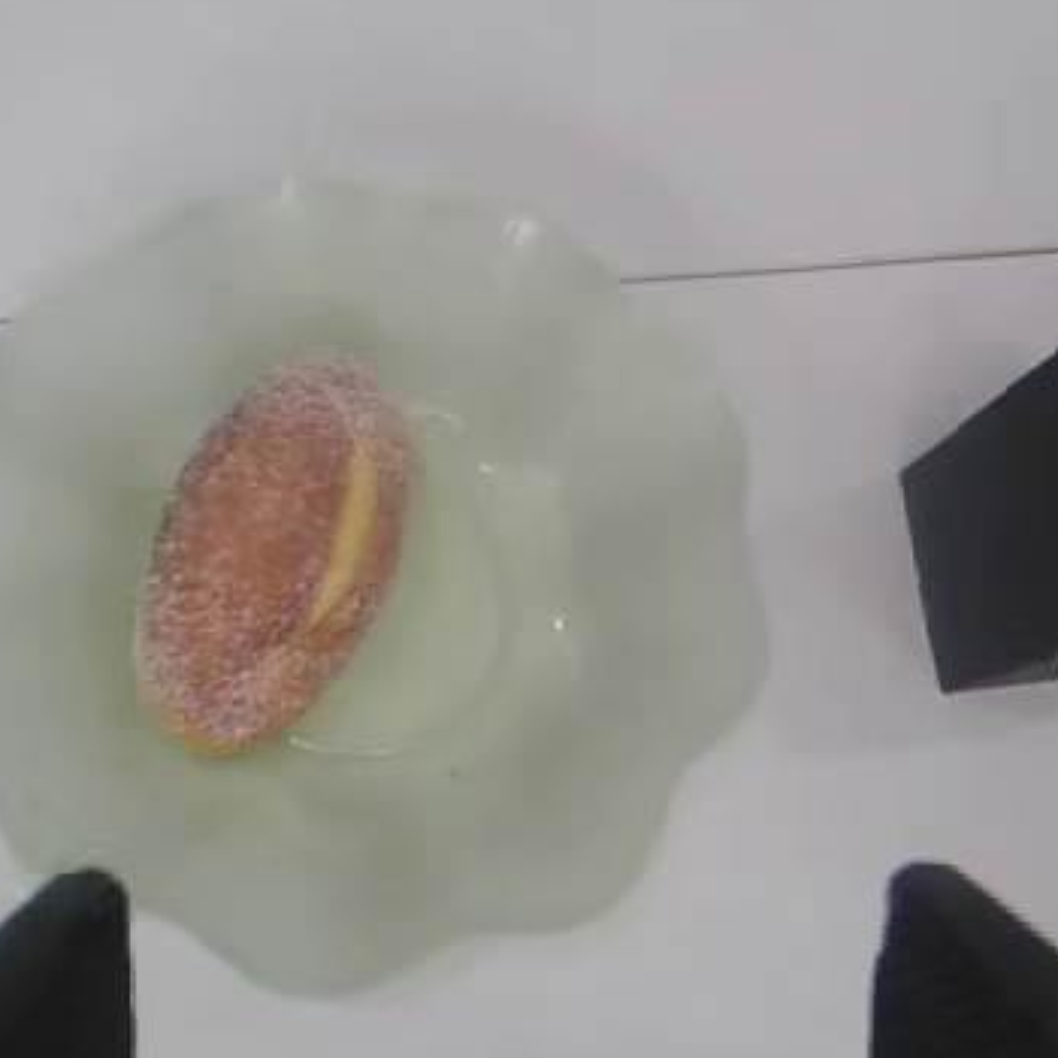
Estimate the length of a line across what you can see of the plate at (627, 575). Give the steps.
True size ≈ 21.4 cm
Edges: (178, 923), (521, 219)
Size in pixels = √((521 − 178)² + (923 − 219)²) = 783 px
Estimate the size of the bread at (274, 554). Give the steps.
True size ≈ 12.0 cm
Edges: (196, 751), (352, 361)
Size in pixels = √((352 − 196)² + (751 − 361)²) = 420 px
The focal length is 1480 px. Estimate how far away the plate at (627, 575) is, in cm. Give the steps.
Depth = focal length × true size / size in pixels = 1480 × 21.4 / 783 = 40.4 cm
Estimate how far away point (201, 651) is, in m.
0.38
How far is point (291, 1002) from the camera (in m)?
0.42
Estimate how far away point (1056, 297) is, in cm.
49.0
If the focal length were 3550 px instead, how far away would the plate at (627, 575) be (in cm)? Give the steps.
Depth = focal length × true size / size in pixels = 3550 × 21.4 / 783 = 97.0 cm
